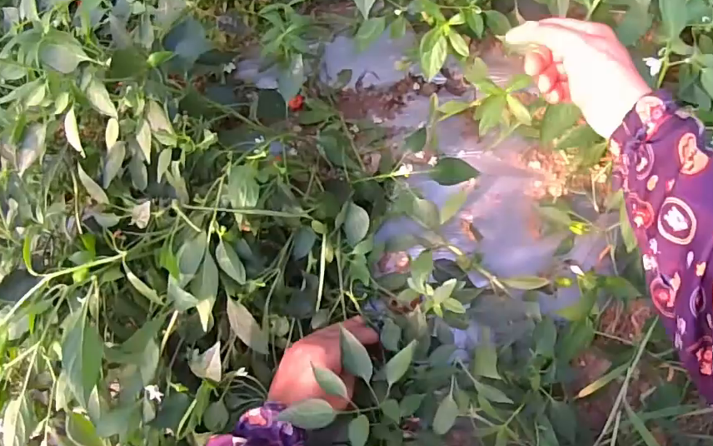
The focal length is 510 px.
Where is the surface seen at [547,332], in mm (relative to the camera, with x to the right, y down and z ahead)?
(214, 125, 541)

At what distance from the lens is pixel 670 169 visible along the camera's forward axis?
32.0cm

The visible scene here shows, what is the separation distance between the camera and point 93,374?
0.372 m

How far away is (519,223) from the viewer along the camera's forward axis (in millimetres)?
668

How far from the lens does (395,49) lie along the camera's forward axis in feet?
2.716

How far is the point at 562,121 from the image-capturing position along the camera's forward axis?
0.485 m

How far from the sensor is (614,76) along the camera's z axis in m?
0.350

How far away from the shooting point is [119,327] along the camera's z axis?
0.504m

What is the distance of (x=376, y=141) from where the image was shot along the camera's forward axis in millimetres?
756

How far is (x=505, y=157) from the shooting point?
70.8 centimetres

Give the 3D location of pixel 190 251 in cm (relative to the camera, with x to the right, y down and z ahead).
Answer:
(-15.9, 2.3, 46.8)
